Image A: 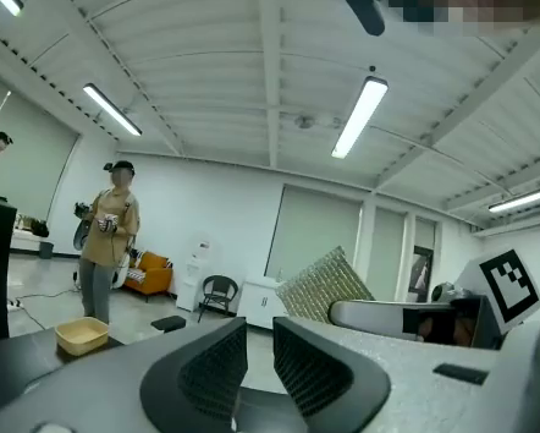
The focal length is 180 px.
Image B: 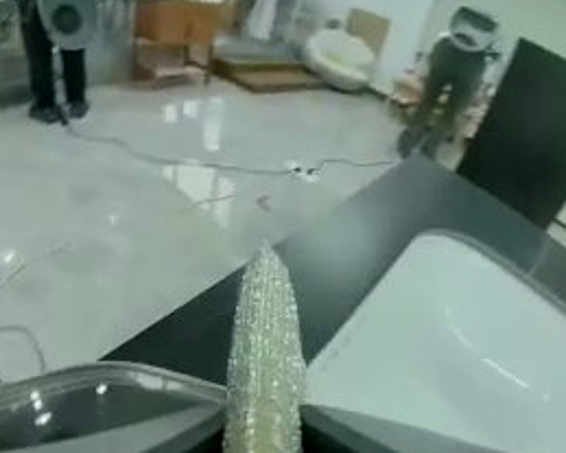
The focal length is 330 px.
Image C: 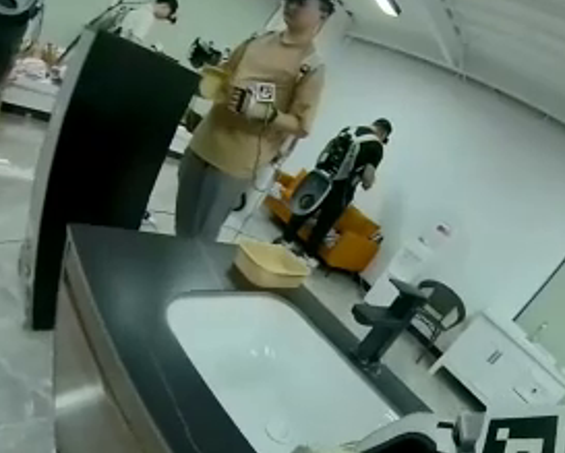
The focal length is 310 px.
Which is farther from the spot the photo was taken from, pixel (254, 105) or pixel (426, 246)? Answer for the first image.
pixel (426, 246)
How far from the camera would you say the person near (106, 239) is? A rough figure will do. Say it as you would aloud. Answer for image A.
four feet
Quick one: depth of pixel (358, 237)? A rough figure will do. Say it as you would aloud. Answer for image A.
eleven feet
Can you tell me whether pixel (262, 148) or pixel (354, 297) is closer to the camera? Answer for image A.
pixel (354, 297)
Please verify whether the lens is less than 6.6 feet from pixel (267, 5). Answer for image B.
no
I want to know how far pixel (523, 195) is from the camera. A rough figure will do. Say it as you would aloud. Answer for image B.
three feet
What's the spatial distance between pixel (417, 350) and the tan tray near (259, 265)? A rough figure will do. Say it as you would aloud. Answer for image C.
nine feet
